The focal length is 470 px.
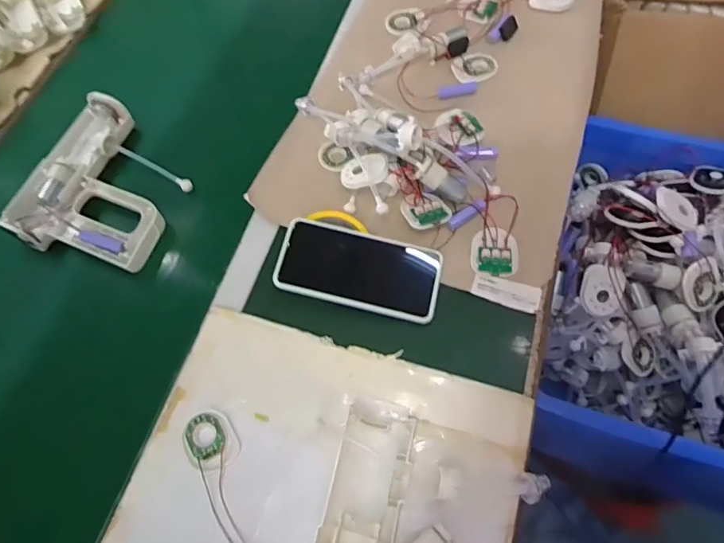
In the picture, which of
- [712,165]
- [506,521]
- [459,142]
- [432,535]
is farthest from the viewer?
[712,165]

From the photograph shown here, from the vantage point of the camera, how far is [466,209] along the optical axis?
0.528m

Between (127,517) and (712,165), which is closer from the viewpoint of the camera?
(127,517)

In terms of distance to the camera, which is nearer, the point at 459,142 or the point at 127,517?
the point at 127,517

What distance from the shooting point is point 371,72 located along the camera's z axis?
24.08 inches

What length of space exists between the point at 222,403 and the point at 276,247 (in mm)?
171

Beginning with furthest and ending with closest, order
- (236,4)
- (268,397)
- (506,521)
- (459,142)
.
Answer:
(236,4)
(459,142)
(268,397)
(506,521)

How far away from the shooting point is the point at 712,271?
52.7 cm

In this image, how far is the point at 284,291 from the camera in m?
0.489

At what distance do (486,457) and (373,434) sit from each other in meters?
0.106

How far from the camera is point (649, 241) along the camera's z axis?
0.556m

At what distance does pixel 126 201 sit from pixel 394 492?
0.438m

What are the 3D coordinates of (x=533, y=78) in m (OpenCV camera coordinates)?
(0.223, -0.252, 0.614)

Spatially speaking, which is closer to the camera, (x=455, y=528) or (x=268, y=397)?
(x=455, y=528)

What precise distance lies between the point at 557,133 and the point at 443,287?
253mm

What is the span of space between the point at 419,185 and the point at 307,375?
0.244 metres

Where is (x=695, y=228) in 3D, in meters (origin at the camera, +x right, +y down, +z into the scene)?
(0.387, -0.050, 0.548)

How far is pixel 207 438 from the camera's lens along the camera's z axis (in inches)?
18.12

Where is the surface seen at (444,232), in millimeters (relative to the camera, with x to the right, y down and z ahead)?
(92, -45, 530)

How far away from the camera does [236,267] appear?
52.9 cm

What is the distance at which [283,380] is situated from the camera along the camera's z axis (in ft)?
1.567

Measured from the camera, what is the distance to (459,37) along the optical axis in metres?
0.626

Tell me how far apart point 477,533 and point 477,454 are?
64 millimetres
